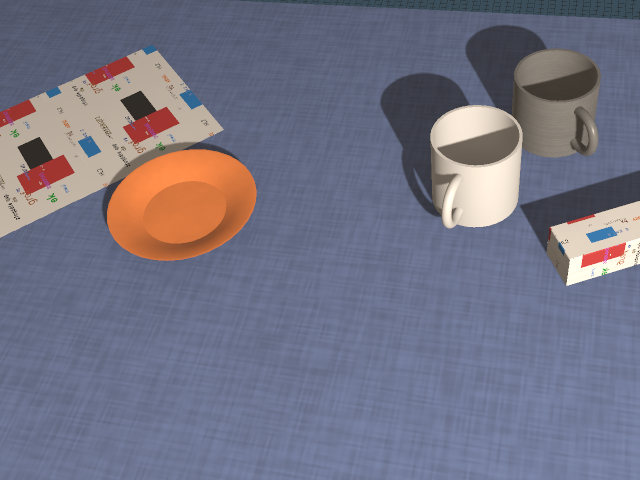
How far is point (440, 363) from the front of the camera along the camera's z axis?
2.761ft

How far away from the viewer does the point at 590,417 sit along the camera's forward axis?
78.9 cm

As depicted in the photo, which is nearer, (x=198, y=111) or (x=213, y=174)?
(x=213, y=174)

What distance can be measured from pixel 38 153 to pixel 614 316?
0.680 meters

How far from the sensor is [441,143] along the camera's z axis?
3.125 feet

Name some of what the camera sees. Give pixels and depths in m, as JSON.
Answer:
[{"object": "mug", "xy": [557, 118], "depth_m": 0.954}]

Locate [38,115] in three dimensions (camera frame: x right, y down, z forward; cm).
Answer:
(-35.1, -15.5, 114.4)

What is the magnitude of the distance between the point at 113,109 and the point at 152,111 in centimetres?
5.2

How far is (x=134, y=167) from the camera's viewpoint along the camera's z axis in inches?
41.78

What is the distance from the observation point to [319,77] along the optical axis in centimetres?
113.0

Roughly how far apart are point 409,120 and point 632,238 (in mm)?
308

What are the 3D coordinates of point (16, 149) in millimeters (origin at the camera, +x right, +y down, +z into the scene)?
(-366, -109, 1106)

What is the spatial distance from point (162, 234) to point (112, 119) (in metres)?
0.217

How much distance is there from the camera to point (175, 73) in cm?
116.8

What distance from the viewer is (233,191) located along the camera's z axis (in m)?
1.004

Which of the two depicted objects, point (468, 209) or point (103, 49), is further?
point (103, 49)

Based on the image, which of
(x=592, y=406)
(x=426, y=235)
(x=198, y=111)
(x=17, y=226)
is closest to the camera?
(x=592, y=406)

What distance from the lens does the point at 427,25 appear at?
117.4 cm
